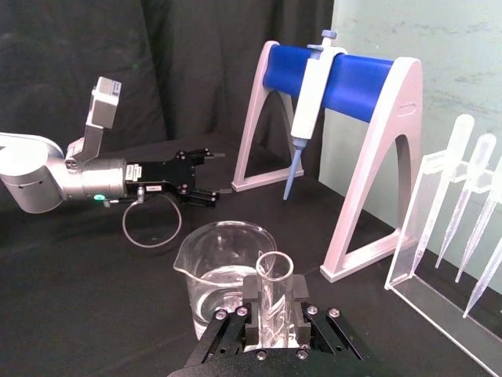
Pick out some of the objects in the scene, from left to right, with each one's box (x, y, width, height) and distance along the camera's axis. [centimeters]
clear glass beaker: [173, 221, 104, 118], 35.5 cm
blue and white pipette stand: [231, 31, 192, 251], 32.8 cm
white and blue pipette: [283, 30, 63, 170], 39.8 cm
clear acrylic rack: [385, 115, 117, 262], 31.1 cm
white and blue pipette: [410, 114, 65, 161], 28.5 cm
white and blue pipette: [435, 134, 62, 134], 28.1 cm

